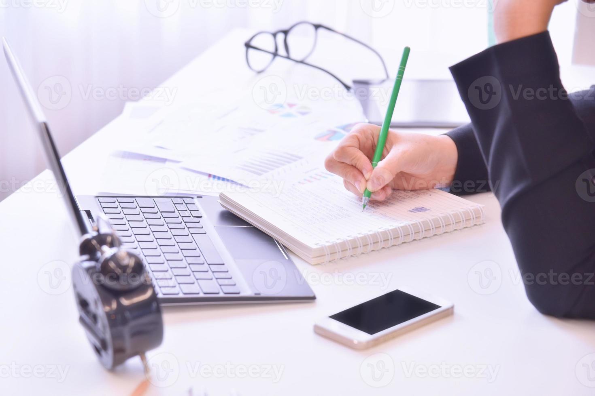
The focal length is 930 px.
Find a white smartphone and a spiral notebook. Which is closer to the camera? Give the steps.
White smartphone: at (383, 317), depth: about 61.9 cm
Spiral notebook: at (341, 215), depth: about 74.5 cm
Depths: 61.9 < 74.5
Closer to the camera: white smartphone
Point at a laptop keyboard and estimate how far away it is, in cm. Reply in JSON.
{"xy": [171, 244], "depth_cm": 68.8}
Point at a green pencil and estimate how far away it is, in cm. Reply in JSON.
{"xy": [387, 120], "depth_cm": 79.9}
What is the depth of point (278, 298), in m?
0.637
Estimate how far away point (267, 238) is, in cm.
72.3
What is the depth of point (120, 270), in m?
0.537
